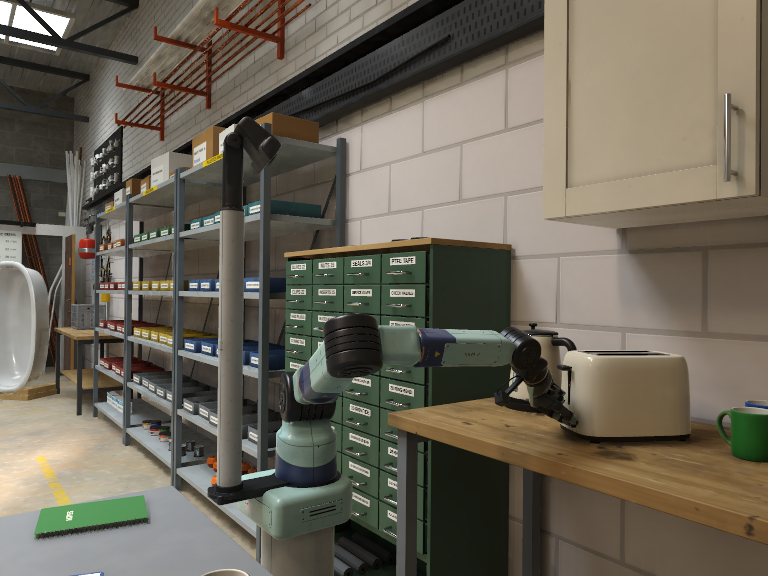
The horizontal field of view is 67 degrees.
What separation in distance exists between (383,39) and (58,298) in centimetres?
848.2

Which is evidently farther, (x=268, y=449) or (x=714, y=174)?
(x=268, y=449)

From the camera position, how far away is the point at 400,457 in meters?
1.565

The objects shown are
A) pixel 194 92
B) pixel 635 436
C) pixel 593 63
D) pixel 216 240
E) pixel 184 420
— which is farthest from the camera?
pixel 184 420

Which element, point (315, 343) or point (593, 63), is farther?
point (315, 343)

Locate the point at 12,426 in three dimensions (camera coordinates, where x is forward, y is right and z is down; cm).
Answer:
(516.0, -330.1, 123.1)

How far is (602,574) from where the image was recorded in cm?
172.4

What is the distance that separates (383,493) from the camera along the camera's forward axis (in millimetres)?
1958

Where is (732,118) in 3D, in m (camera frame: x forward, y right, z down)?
(1.141, 0.685, -0.333)

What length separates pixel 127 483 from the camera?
3.675 meters

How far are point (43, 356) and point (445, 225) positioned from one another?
19.990 ft

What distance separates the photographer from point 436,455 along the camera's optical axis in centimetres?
179.9

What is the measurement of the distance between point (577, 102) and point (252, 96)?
9.247 feet

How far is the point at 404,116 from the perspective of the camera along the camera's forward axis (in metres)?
2.508

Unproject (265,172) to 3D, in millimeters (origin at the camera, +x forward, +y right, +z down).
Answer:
(2592, -529, -516)

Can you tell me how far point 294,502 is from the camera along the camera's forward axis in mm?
1235

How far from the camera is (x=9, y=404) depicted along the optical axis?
613.5cm

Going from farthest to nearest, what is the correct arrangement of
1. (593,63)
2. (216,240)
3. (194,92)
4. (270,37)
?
(194,92) → (216,240) → (270,37) → (593,63)

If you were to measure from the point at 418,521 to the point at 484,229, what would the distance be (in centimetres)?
102.6

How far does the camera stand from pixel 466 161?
2201mm

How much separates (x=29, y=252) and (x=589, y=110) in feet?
30.750

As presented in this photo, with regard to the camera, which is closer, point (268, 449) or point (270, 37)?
point (268, 449)

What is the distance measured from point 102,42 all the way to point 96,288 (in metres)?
3.562
